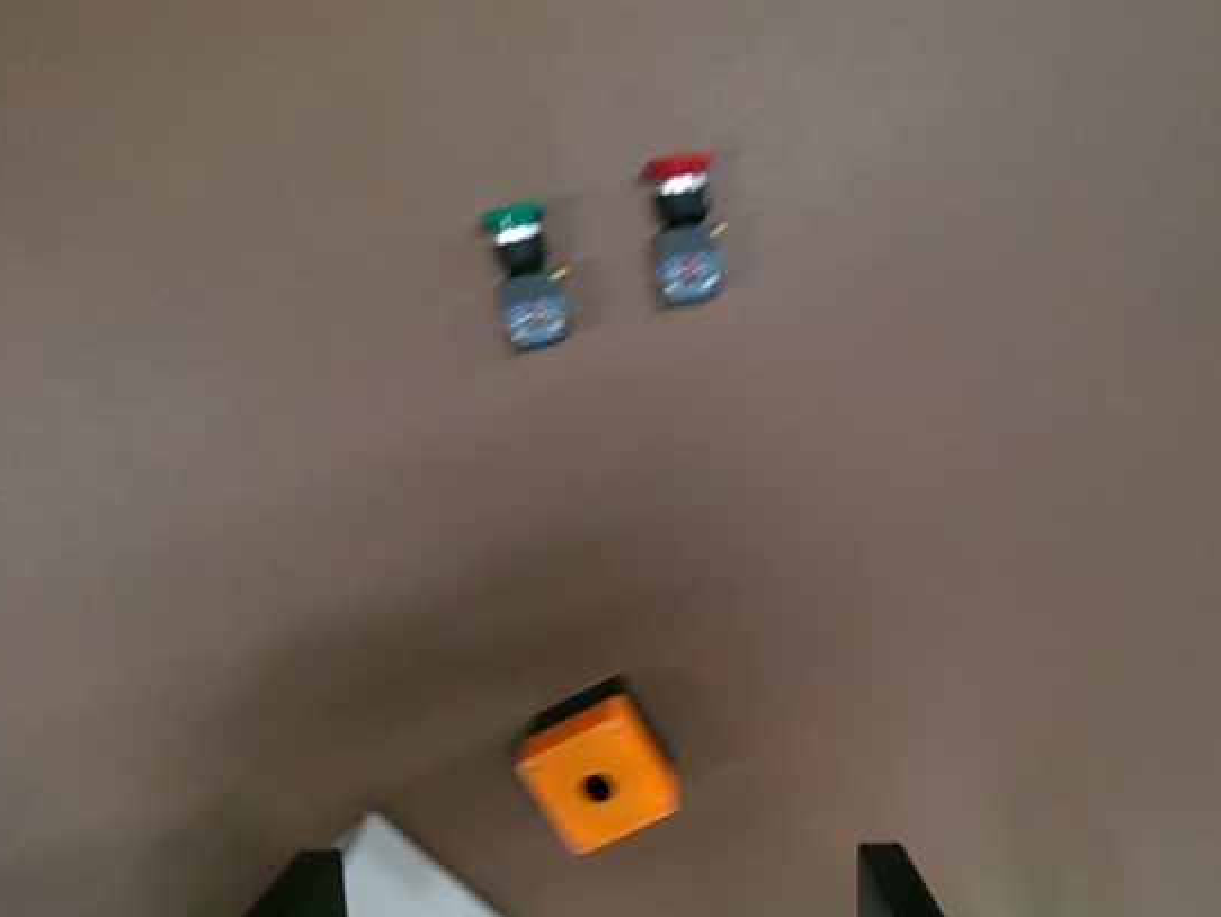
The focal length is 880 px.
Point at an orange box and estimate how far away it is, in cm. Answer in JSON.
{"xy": [593, 767], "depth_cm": 55.1}
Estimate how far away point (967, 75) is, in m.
0.488
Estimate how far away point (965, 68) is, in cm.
48.7
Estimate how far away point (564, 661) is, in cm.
60.0
